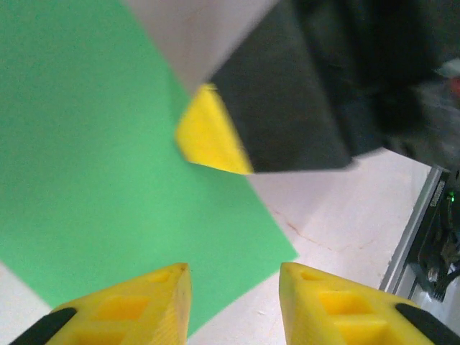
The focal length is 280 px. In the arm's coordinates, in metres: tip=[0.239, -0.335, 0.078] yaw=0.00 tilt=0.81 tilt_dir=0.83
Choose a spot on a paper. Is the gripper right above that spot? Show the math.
Paper: at (108, 165)
Spot straight below the gripper: (163, 252)
Gap right in the image: about -0.029 m
Gap up in the image: about 0.043 m
Image right, in the arm's axes = (cos(yaw), sin(yaw)) = (cos(0.00), sin(0.00)) = (1.000, 0.000)
Image up, in the arm's axes = (-sin(yaw), cos(yaw)) = (0.000, 1.000)
Move = gap right * image right + gap up * image up = -0.029 * (1.000, 0.000) + 0.043 * (0.000, 1.000) = (-0.029, 0.043) m
New position = tip + move = (0.239, -0.335) + (-0.029, 0.043) = (0.210, -0.292) m
Length of the move = sqrt((-0.029)^2 + 0.043^2) = 0.052 m
Lined up (within 0.02 m)? 0.052 >= 0.02, so no
